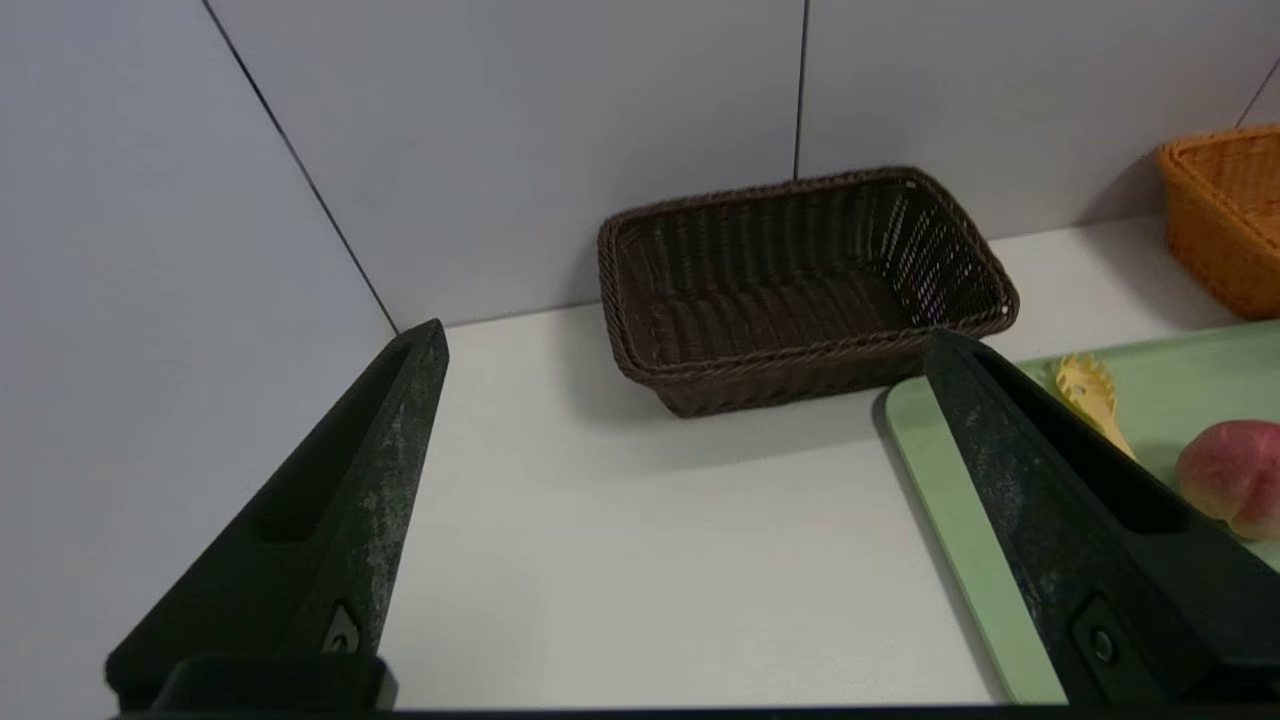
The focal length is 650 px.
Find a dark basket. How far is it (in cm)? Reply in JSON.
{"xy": [800, 285], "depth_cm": 61.5}
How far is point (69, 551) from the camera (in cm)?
28.4
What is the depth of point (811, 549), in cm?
45.3
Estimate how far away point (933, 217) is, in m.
0.535
